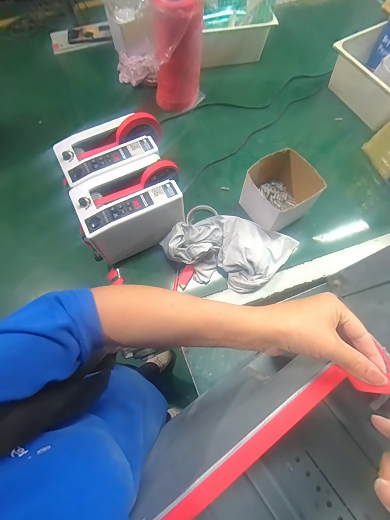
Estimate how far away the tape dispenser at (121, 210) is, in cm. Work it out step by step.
Edge pixels: (82, 232), (182, 193)
Physical span ≈ 24.7 cm
Span in the image = √((182 − 82)² + (232 − 193)²) = 107 px
Focal length ≈ 240 px
Distance from the camera = focal length × physical span ÷ span in the image = 240 × 24.7 ÷ 107 = 55.4 cm
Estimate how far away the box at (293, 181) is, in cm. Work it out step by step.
Edge pixels: (251, 220), (309, 162)
Physical span ≈ 19.7 cm
Span in the image = √((309 − 251)² + (220 − 162)²) = 82 px
Distance from the camera = focal length × physical span ÷ span in the image = 240 × 19.7 ÷ 82 = 57.7 cm
